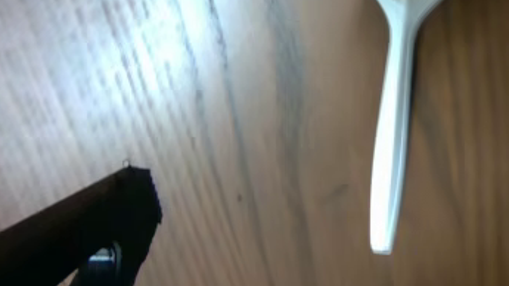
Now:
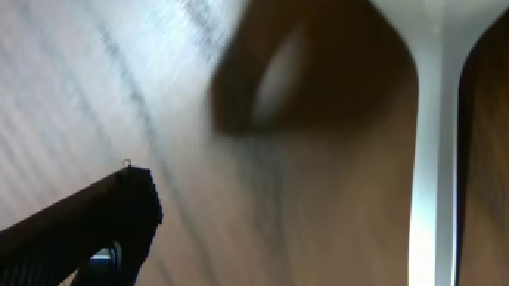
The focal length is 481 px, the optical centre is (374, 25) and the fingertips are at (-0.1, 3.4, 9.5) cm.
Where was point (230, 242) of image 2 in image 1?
[263, 145]
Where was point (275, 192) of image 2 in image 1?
[296, 111]
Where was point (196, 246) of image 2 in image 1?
[239, 149]
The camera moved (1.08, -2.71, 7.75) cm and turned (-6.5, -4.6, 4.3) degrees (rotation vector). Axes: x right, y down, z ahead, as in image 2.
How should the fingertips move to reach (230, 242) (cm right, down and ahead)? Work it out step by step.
In image 1: (263, 145)
Lens distortion: small
Without the rotation = (263, 145) rotated by (6.5, 4.6, -4.3) degrees = (312, 93)
Shift in y = 93 - 242 = -149 px
Pixels from centre = 93 - 25 = 68 px
Depth = (focal length * move down - pixels from centre * move ahead) / shift = (481 * (-2.71) - 68 * 7.75) / (-149) = (-1303.51 - 527) / (-149) = -1830.51 / (-149) = 12.3 cm
Right of the camera = (x - centre x) * depth / focal length = (230 - 374) * 12.3 / 481 = -3.7 cm
Down from the camera = (y - centre y) * depth / focal length = (242 - 25) * 12.3 / 481 = 5.5 cm
From the fingertips = (right, down, depth) - fingertips = (-3.7, 5.5, 12.3) - (-0.1, 3.4, 9.5) = (-3.6, 2.1, 2.8) cm
Between the fingers? no
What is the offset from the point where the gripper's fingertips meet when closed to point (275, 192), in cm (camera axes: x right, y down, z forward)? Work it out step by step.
In image 1: (296, 111)
Lens distortion: small
Without the rotation = (296, 111) rotated by (6.5, 4.6, -4.3) degrees = (340, 59)
Shift in y = 59 - 192 = -133 px
Pixels from centre = 59 - 25 = 34 px
Depth = (focal length * move down - pixels from centre * move ahead) / shift = (481 * (-2.71) - 34 * 7.75) / (-133) = (-1303.51 - 263.5) / (-133) = -1567.01 / (-133) = 11.8 cm
Right of the camera = (x - centre x) * depth / focal length = (275 - 374) * 11.8 / 481 = -2.4 cm
Down from the camera = (y - centre y) * depth / focal length = (192 - 25) * 11.8 / 481 = 4.1 cm
From the fingertips = (right, down, depth) - fingertips = (-2.4, 4.1, 11.8) - (-0.1, 3.4, 9.5) = (-2.3, 0.7, 2.3) cm
Between the fingers? no
